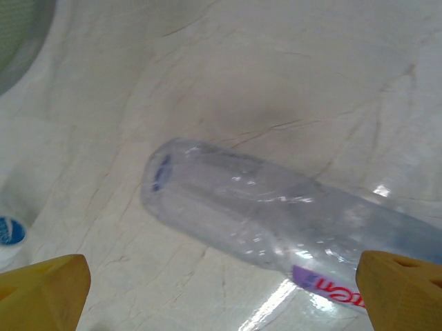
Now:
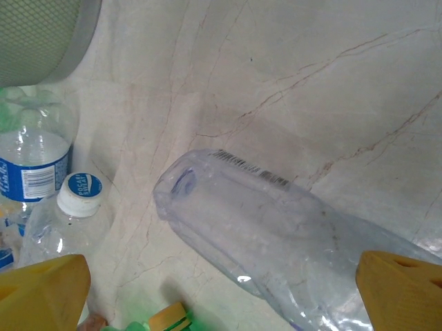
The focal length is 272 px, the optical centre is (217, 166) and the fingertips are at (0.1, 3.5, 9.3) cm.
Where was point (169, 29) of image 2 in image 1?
[123, 83]
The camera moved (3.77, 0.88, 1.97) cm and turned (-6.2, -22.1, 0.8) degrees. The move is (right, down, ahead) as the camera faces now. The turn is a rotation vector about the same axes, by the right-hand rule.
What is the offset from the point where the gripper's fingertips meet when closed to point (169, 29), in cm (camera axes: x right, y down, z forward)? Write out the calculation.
In image 1: (123, 83)
Lens distortion: small
Without the rotation = (123, 83) rotated by (6.2, 22.1, -0.8) degrees = (229, 56)
Disparity in x = 229 - 169 = 60 px
Pixels from centre = 229 - 217 = 12 px
Depth = (focal length * move right - pixels from centre * move ahead) / disparity = (272 * 3.77 - 12 * 1.97) / 60 = (1025.44 - 23.64) / 60 = 1001.8 / 60 = 16.7 cm
Right of the camera = (x - centre x) * depth / focal length = (169 - 217) * 16.7 / 272 = -2.9 cm
Down from the camera = (y - centre y) * depth / focal length = (29 - 166) * 16.7 / 272 = -8.4 cm
Offset = (right, down, depth) - fingertips = (-2.9, -8.4, 16.7) - (0.1, 3.5, 9.3) = (-3.0, -11.9, 7.4) cm
Between the fingers? no
